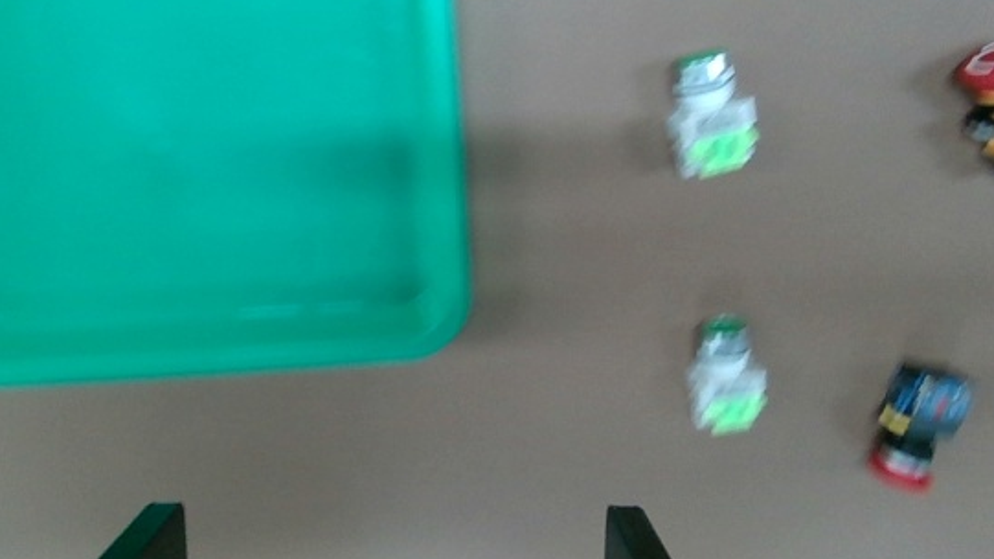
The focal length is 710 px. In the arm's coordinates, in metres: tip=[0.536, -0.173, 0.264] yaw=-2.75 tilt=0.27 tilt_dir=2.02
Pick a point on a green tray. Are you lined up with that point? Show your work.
Green tray: at (449, 78)
Where the gripper would land: (416, 199)
Offset right in the image ≈ 0.020 m
Offset up in the image ≈ 0.072 m
Image right, in the arm's axes = (cos(yaw), sin(yaw)) = (cos(-2.75), sin(-2.75)) = (-0.924, -0.382)
Image up, in the arm's axes = (-sin(yaw), cos(yaw)) = (0.382, -0.924)
Move = offset right · image right + offset up · image up = 0.020 · (-0.924, -0.382) + 0.072 · (0.382, -0.924) = (0.009, -0.074) m
Goal = tip + move = (0.536, -0.173) + (0.009, -0.074) = (0.545, -0.247) m
Length of the move = √(0.009² + (-0.074)²) = 0.075 m
Lined up (within 0.02 m)? 0.075 ≥ 0.02, so no
